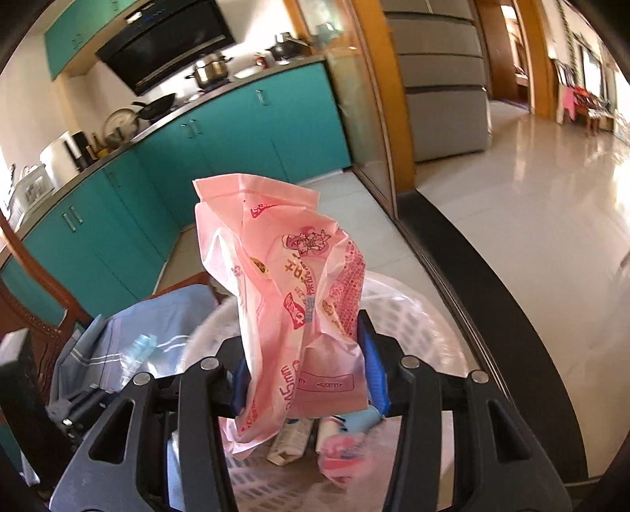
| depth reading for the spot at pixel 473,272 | 68.4 centimeters |
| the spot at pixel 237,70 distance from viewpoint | 131.5 centimeters |
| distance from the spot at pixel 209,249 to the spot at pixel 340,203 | 120.5 centimeters |
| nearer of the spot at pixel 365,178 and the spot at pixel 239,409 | the spot at pixel 239,409 |
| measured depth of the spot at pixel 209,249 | 10.2 centimeters |
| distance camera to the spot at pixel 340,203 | 125.8 centimeters |
